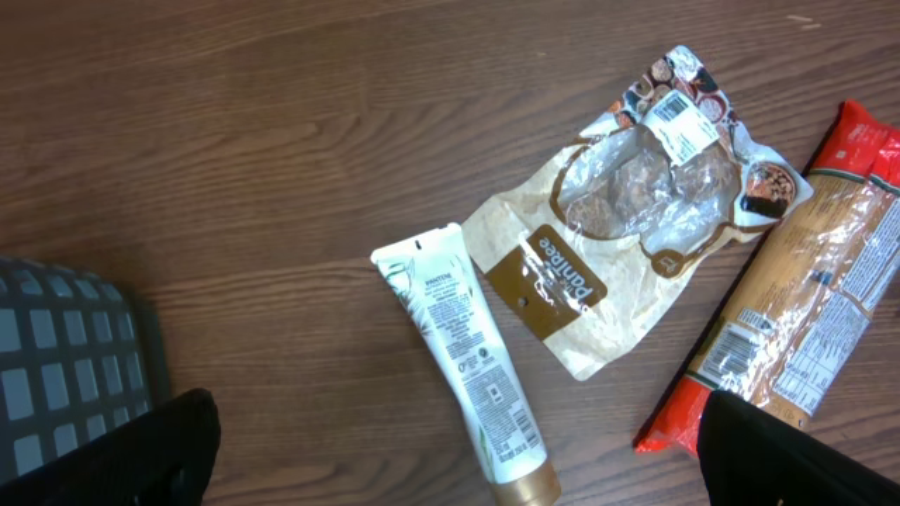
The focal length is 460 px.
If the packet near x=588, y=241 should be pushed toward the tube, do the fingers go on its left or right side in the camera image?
Right
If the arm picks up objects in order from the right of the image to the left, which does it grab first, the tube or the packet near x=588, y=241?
The packet
